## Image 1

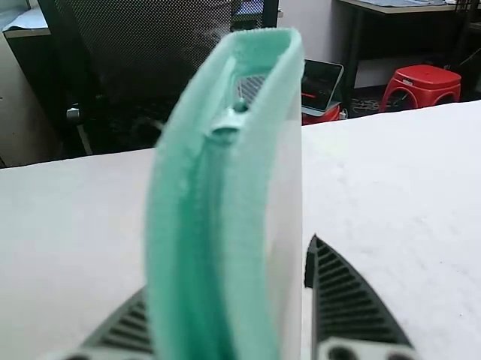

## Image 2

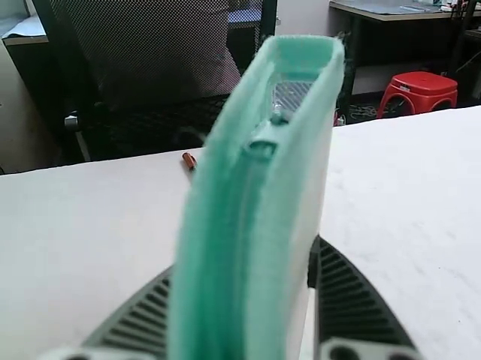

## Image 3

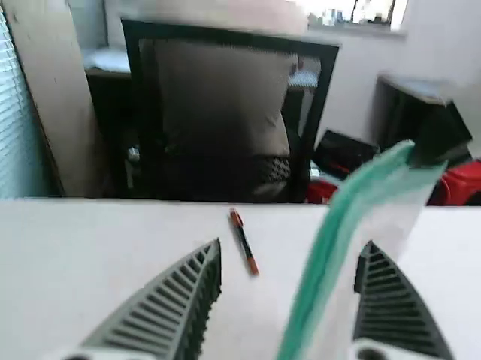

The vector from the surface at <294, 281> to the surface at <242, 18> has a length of 0.60 m.
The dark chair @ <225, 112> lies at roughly 0.82 m from the camera.
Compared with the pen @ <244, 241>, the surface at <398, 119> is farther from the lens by 1.65 m.
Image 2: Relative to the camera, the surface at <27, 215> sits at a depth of 0.40 m.
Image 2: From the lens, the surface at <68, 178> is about 0.46 m away.
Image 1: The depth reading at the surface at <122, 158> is 0.48 m.
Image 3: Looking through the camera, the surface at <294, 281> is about 0.43 m away.
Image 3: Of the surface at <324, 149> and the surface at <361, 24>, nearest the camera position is the surface at <324, 149>.
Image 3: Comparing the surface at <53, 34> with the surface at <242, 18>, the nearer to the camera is the surface at <242, 18>.
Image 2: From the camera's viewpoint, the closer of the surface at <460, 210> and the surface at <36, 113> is the surface at <460, 210>.
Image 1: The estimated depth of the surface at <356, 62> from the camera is 2.10 m.
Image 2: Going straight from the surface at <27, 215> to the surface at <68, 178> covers 0.08 m.
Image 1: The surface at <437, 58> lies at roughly 2.22 m from the camera.
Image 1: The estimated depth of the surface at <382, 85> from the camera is 2.34 m.
